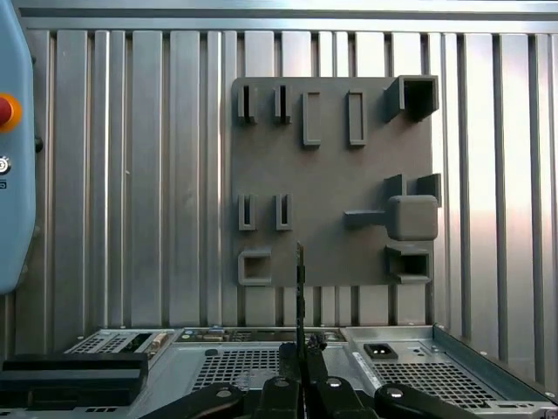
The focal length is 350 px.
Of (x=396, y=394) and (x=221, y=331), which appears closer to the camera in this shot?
(x=396, y=394)

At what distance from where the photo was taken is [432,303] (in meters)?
0.363

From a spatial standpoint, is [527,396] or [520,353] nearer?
[527,396]

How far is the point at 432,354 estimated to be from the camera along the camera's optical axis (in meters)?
0.312

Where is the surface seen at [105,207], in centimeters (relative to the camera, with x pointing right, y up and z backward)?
(-17.9, 0.7, -35.8)

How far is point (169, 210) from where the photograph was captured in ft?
1.177

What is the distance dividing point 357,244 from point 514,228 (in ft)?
0.566

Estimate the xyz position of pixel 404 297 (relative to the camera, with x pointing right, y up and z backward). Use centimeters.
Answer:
(13.4, -8.7, -36.2)

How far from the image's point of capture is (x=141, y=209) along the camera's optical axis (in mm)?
359

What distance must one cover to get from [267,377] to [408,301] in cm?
18.6

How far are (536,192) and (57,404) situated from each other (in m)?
0.461

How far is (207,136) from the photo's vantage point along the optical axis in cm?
36.1

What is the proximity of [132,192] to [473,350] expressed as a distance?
35.0 cm

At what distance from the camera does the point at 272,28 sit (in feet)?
1.198

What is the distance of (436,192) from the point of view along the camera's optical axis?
1.051 feet

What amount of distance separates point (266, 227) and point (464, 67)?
0.899 ft

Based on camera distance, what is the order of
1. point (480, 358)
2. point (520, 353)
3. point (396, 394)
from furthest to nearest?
point (520, 353)
point (480, 358)
point (396, 394)

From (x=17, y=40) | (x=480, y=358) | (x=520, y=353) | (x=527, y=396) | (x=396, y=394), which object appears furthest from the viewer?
(x=520, y=353)

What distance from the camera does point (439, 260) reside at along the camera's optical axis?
364 millimetres

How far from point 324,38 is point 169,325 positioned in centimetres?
34.2

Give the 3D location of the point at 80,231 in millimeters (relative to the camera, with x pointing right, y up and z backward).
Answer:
(-205, -18, -357)

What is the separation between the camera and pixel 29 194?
323mm

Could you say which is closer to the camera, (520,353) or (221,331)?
(221,331)
